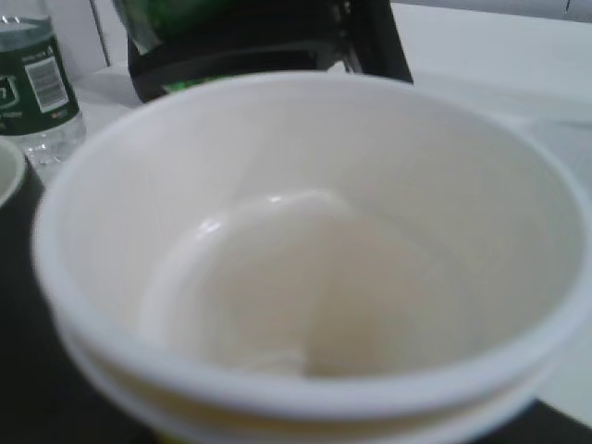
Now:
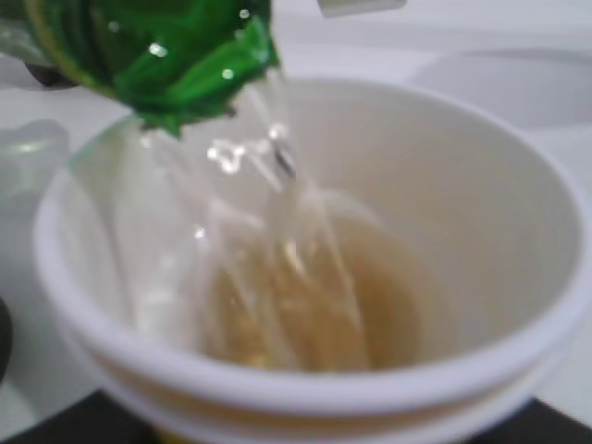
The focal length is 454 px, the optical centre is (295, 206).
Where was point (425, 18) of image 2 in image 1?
[513, 81]
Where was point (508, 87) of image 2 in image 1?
out of view
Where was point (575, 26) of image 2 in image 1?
out of view
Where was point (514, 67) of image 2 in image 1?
out of view
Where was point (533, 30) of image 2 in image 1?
out of view
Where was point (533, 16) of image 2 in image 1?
out of view
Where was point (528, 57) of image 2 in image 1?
out of view
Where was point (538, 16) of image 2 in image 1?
out of view
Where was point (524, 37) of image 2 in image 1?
out of view
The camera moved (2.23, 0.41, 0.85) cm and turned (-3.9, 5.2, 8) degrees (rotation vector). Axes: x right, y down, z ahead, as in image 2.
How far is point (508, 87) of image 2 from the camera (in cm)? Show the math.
Same point in image 1: out of view, so can't triangulate
Depth ≈ 29.8 cm
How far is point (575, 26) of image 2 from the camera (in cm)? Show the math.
Same point in image 1: out of view, so can't triangulate
Depth ≈ 36.6 cm
